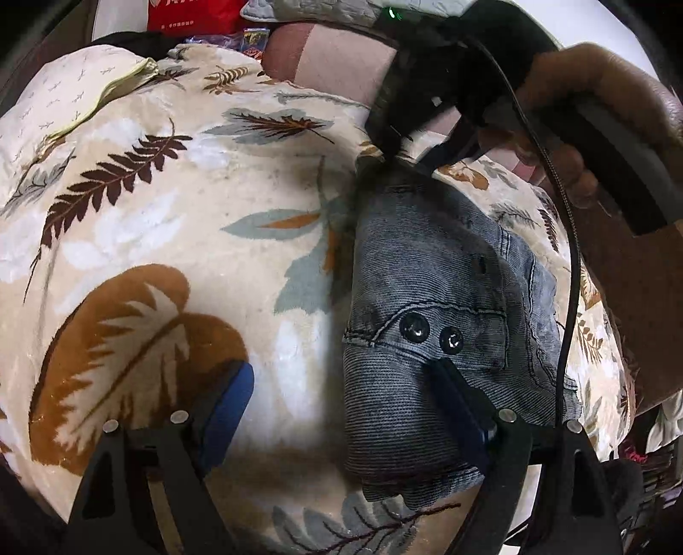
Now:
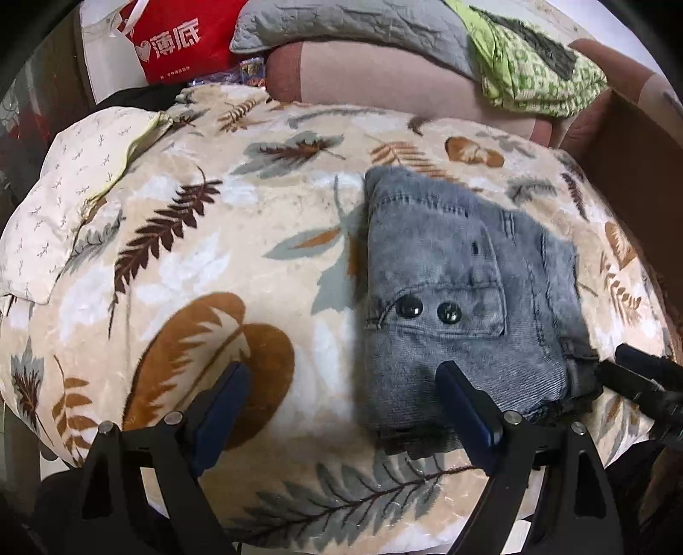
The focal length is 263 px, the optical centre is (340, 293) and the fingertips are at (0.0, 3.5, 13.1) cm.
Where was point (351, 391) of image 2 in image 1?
[320, 418]
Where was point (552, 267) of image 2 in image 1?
[536, 297]
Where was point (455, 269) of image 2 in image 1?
[461, 287]
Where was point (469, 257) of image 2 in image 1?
[476, 275]
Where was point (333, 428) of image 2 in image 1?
[293, 464]
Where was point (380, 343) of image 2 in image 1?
[376, 365]
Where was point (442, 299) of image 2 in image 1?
[446, 322]
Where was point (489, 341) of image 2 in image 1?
[487, 376]
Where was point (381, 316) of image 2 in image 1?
[377, 332]
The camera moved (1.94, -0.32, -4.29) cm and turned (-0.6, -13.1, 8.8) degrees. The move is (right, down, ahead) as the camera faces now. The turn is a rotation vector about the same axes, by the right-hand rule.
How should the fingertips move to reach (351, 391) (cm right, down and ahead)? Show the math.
Match in image 1: (320, 418)
Lens distortion: small
Without the rotation = (320, 418) rotated by (0.6, 13.1, -8.8) degrees = (400, 414)
Disparity in x = 400 - 351 = 49 px
Pixels from centre = 400 - 340 = 60 px
Depth = (focal length * move right - pixels from centre * move ahead) / disparity = (263 * 1.94 - 60 * (-4.29)) / 49 = (510.22 - (-257.4)) / 49 = 767.62 / 49 = 15.7 cm
Right of the camera: about 0.7 cm
Down from the camera: about 6.1 cm
From the fingertips = (right, down, depth) - fingertips = (0.7, 6.1, 15.7) - (0.0, 3.5, 13.1) = (0.7, 2.6, 2.6) cm
Is that point where the fingertips would close? no
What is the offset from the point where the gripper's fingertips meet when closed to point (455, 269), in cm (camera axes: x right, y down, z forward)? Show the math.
Match in image 1: (461, 287)
Lens distortion: small
Without the rotation = (461, 287) rotated by (0.6, 13.1, -8.8) degrees = (541, 257)
Disparity in x = 541 - 455 = 86 px
Pixels from centre = 541 - 340 = 201 px
Depth = (focal length * move right - pixels from centre * move ahead) / disparity = (263 * 1.94 - 201 * (-4.29)) / 86 = (510.22 - (-862.29)) / 86 = 1372.51 / 86 = 16.0 cm
Right of the camera: about 7.4 cm
Down from the camera: about -1.6 cm
From the fingertips = (right, down, depth) - fingertips = (7.4, -1.6, 16.0) - (0.0, 3.5, 13.1) = (7.4, -5.1, 2.9) cm
Is that point where the fingertips would close? no
